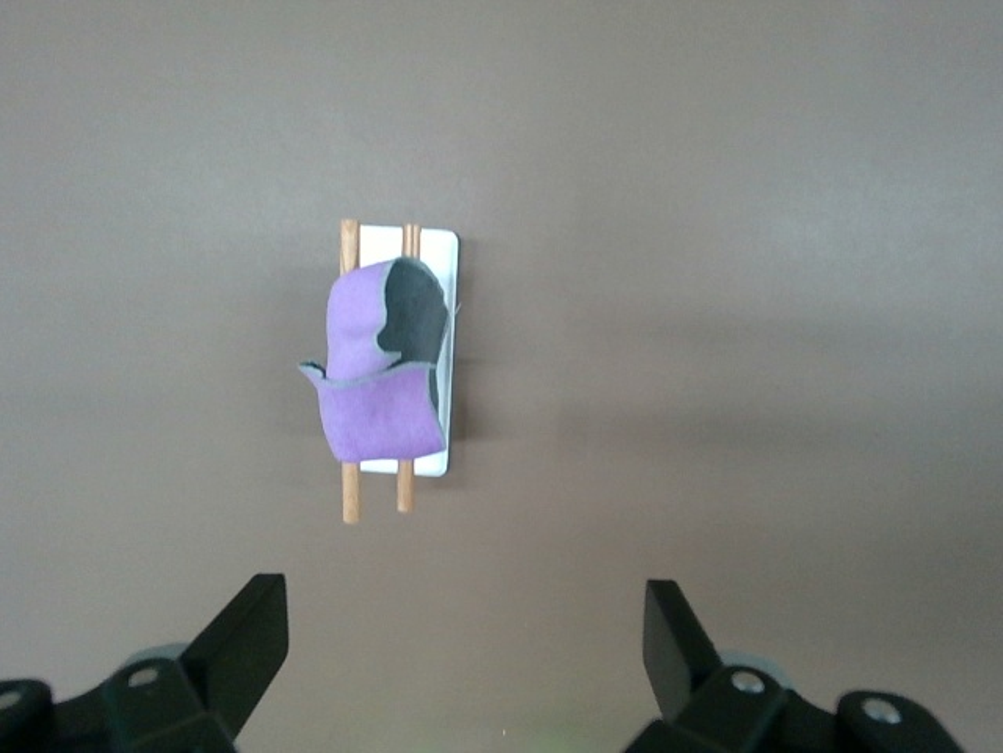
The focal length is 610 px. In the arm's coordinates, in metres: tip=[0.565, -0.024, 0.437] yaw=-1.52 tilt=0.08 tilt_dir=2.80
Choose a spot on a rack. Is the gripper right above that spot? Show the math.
Rack: pixel (350, 496)
Going straight down, the gripper lands at: (509, 375)
Error right in the picture ~ -0.129 m
Error up in the picture ~ -0.081 m
Picture right, in the arm's axes = (cos(yaw), sin(yaw)) = (cos(-1.52), sin(-1.52)) = (0.051, -0.999)
Picture up, in the arm's axes = (-sin(yaw), cos(yaw)) = (0.999, 0.051)
Move = error right * picture right + error up * picture up = -0.129 * (0.051, -0.999) + (-0.081) * (0.999, 0.051) = (-0.087, 0.125) m
Target = tip + move = (0.565, -0.024) + (-0.087, 0.125) = (0.478, 0.101) m
Length of the move = sqrt((-0.087)**2 + 0.125**2) = 0.152 m
Lined up (within 0.02 m)? 0.152 >= 0.02, so no
